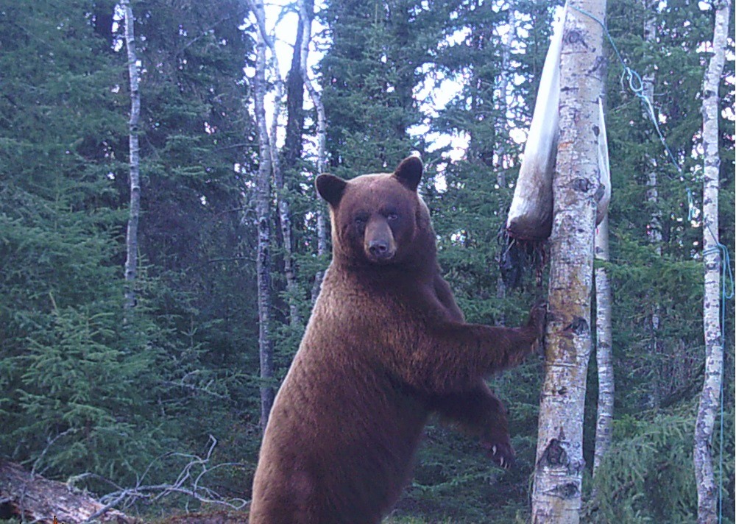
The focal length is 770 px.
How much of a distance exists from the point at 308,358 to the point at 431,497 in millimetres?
9217

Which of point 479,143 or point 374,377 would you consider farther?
point 479,143

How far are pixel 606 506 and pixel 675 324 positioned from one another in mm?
4205

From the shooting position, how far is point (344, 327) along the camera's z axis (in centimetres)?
398

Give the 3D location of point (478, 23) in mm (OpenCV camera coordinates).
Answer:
(2444, -5304, 17141)

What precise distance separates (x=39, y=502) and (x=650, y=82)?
9.85 metres

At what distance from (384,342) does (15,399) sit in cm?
848

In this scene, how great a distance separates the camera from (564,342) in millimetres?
3223

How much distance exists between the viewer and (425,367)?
3.73 m

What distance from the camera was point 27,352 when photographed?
10.8 m

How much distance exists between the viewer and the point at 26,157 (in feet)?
38.4

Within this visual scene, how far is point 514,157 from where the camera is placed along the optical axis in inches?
467

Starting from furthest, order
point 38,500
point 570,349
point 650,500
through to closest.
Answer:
point 650,500 > point 38,500 > point 570,349

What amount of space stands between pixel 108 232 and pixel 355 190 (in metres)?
8.62

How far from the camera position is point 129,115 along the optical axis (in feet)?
56.1

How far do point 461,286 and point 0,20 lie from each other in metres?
8.34

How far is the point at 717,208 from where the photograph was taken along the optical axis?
27.8 feet

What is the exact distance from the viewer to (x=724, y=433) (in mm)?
8734

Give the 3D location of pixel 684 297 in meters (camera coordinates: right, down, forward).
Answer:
(3.88, 0.44, 9.47)

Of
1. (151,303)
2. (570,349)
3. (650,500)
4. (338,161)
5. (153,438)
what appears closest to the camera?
(570,349)

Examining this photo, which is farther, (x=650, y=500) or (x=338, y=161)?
(x=338, y=161)

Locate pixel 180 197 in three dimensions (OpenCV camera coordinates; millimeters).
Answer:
(-4349, -1495, 17922)

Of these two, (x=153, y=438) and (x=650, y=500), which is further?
(x=153, y=438)
